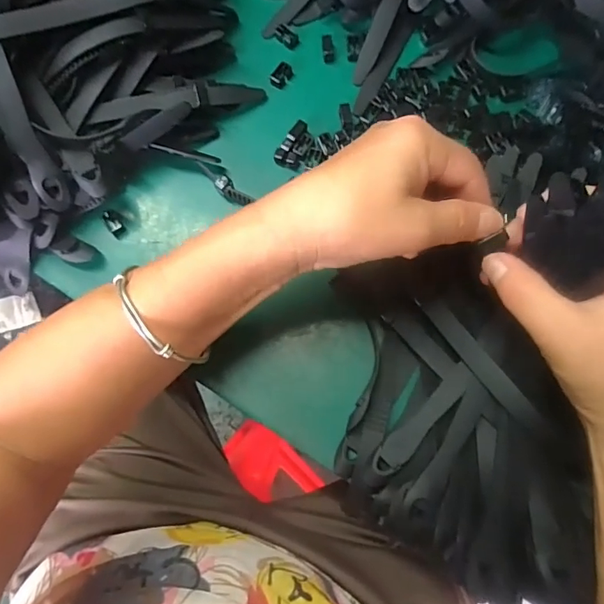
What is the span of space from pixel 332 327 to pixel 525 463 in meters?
0.132

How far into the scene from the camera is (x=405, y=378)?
0.942ft

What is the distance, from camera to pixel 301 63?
1.122ft

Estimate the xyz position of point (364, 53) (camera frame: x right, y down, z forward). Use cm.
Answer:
(4.4, -17.5, 33.1)

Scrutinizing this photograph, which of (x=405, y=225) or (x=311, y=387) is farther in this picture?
(x=311, y=387)

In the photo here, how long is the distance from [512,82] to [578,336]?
206mm

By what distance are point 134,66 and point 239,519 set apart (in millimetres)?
368

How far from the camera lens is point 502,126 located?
31.4 cm

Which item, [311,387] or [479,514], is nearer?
[479,514]

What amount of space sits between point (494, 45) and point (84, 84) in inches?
11.18

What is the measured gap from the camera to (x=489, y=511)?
0.247 meters

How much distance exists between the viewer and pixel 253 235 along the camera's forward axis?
0.700 ft

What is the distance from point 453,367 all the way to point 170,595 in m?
0.237

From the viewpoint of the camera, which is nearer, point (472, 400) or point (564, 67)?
point (472, 400)

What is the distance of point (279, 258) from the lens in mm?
215

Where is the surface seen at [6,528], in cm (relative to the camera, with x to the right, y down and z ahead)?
(-13.4, 10.3, 21.3)

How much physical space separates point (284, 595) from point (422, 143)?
1.036 feet

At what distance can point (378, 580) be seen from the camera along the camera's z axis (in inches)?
15.93

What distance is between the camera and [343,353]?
296 millimetres

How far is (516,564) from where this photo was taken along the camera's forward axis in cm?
23.8

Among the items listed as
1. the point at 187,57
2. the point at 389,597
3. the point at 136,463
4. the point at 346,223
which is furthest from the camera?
the point at 136,463

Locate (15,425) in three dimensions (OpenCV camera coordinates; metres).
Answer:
(-0.133, 0.057, 0.217)

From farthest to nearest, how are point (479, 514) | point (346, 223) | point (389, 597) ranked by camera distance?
point (389, 597) > point (479, 514) > point (346, 223)
